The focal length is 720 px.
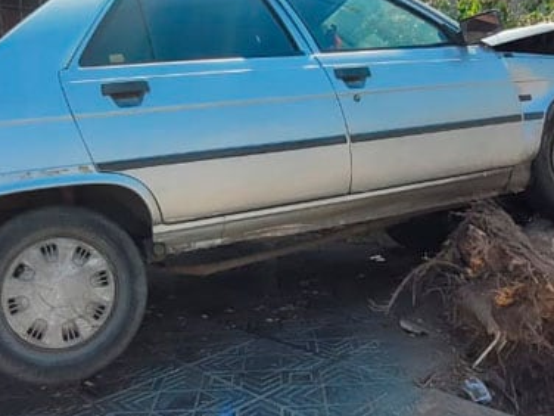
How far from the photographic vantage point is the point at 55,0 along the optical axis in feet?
10.7

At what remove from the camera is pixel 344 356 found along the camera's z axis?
3680 millimetres

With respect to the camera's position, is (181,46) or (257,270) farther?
(257,270)

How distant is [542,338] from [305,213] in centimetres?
131

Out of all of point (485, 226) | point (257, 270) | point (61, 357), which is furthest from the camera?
point (257, 270)

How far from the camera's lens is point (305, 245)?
3799 mm

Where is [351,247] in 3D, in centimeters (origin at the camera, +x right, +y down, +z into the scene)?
(60, 31, 583)

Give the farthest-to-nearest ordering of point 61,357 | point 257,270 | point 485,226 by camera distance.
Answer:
point 257,270 > point 485,226 > point 61,357

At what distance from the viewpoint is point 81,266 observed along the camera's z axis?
3.17m

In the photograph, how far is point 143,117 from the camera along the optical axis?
124 inches

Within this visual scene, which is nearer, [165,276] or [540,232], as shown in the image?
[540,232]

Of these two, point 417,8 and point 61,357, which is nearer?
point 61,357

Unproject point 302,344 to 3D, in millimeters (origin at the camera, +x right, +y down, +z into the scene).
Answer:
(137, 722, 3864)

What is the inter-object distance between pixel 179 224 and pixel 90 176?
0.47 m

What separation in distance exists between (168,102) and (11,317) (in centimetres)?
114

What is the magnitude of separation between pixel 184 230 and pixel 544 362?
190 centimetres

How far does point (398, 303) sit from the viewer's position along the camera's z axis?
14.7 ft

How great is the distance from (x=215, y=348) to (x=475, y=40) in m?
2.24

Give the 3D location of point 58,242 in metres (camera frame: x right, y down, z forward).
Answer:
(-0.95, 0.15, 3.13)

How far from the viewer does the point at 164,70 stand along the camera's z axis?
3258mm

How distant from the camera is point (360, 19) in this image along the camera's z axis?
398cm

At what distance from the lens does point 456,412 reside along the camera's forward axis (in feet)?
10.2

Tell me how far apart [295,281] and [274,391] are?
1.72m
